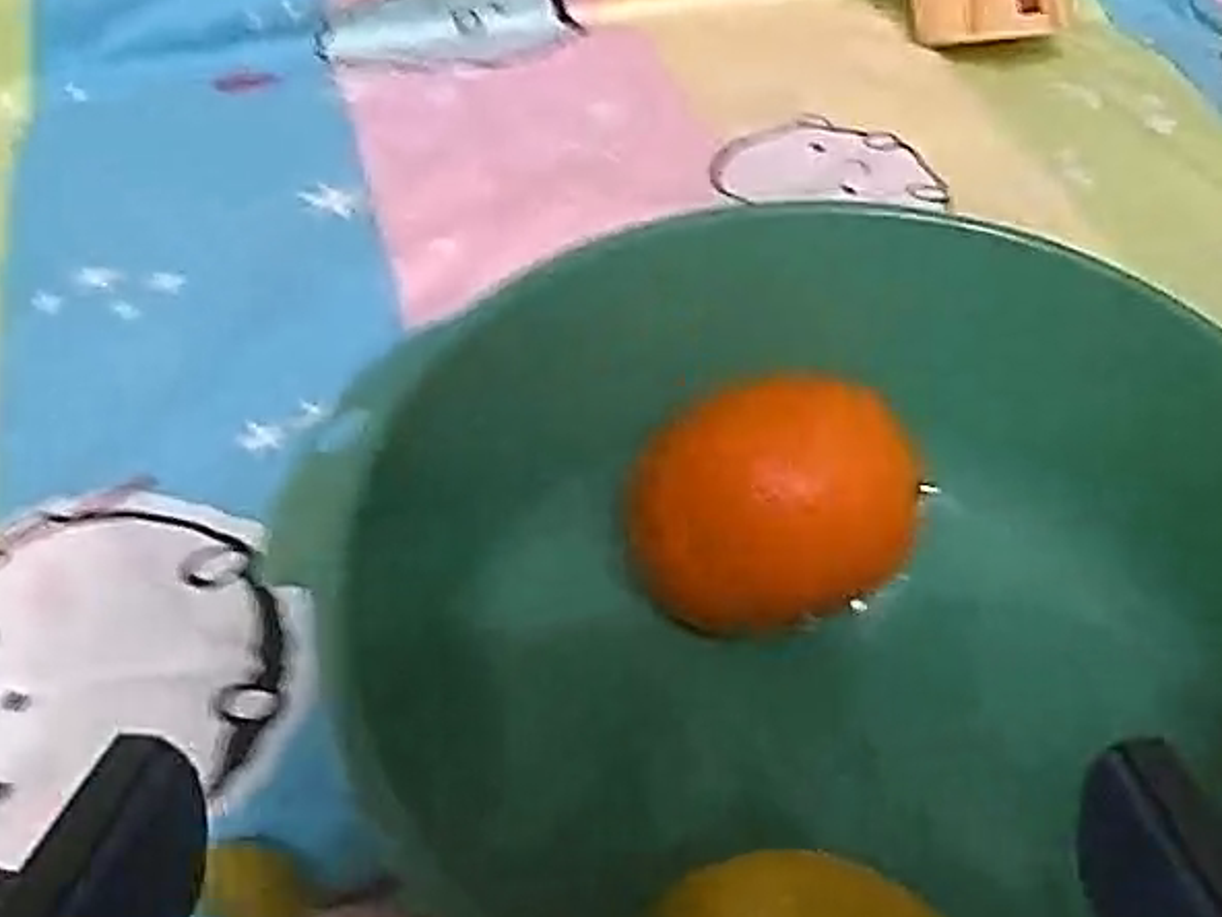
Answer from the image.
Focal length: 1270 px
<question>Is the orange @ column 773, row 504 narrow enough to fit between gripper fingers opened all the way to 30 millimetres? Yes or no?</question>
<answer>no</answer>
<question>Going from the orange @ column 773, row 504 to the green bowl @ column 1150, row 542, what are the camera-frame left/right, up/down and forward/back distances?</question>
<answer>95 millimetres right, 12 millimetres down, 29 millimetres forward</answer>
